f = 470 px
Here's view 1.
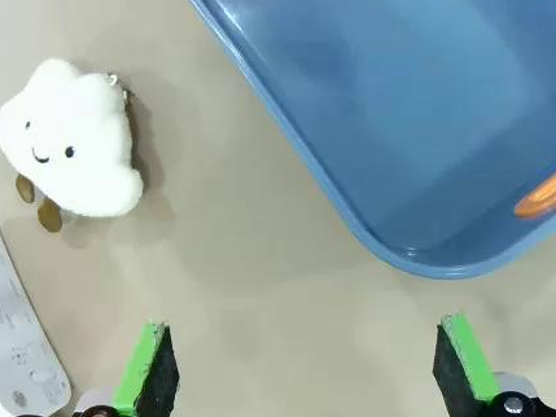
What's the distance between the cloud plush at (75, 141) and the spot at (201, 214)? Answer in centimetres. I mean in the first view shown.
Approx. 7.9 cm.
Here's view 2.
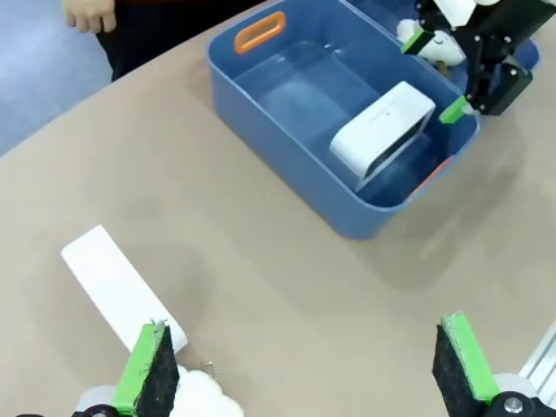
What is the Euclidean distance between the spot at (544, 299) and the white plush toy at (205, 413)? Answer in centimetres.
Approx. 41.8 cm.
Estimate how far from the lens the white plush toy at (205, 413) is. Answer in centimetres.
Approx. 38.1 cm.
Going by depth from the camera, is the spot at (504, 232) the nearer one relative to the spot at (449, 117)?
No.
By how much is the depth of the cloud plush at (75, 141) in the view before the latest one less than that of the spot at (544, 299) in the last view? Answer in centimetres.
27.9 cm.
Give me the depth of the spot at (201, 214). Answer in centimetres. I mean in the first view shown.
Approx. 25.6 cm.
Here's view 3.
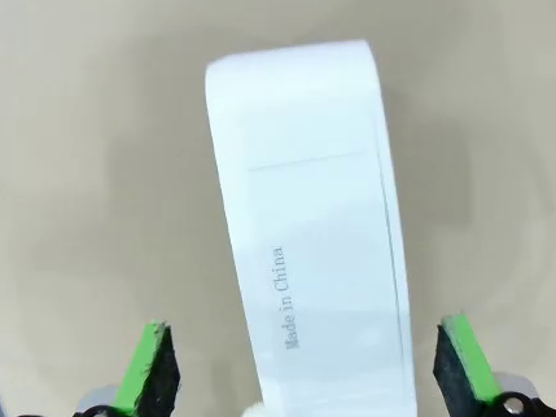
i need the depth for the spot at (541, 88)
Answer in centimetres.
Approx. 17.8 cm.
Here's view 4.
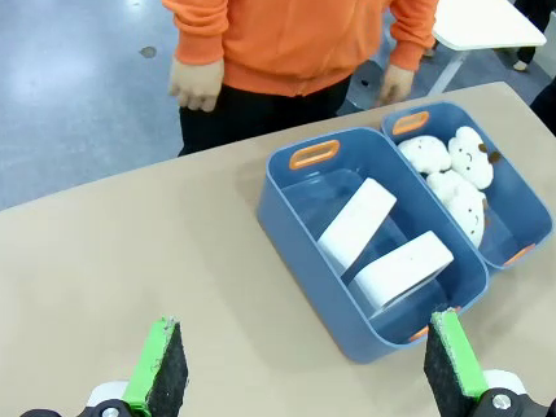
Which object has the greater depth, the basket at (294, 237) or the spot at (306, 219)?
The spot at (306, 219).
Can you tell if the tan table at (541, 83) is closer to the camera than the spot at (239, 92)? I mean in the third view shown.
No.
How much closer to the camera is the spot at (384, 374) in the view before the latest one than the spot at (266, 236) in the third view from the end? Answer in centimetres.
37.3 cm.
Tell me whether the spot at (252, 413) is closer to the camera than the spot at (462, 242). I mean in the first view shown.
No.
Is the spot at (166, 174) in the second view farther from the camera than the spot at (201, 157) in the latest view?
No.
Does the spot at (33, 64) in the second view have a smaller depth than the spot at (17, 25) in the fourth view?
Yes.
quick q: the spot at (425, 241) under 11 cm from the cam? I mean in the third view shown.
No.
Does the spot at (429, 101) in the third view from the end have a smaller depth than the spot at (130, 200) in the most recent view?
Yes.
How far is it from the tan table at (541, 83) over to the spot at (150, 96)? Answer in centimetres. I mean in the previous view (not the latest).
Approx. 17.0 cm.
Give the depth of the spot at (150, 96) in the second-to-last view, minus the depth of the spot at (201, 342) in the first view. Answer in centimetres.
-5.4 cm.
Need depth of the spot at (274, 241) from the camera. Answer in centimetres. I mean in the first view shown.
Approx. 24.7 cm.
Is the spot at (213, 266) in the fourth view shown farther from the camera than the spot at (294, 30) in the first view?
Yes.
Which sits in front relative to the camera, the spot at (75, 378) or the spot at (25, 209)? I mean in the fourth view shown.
The spot at (75, 378).
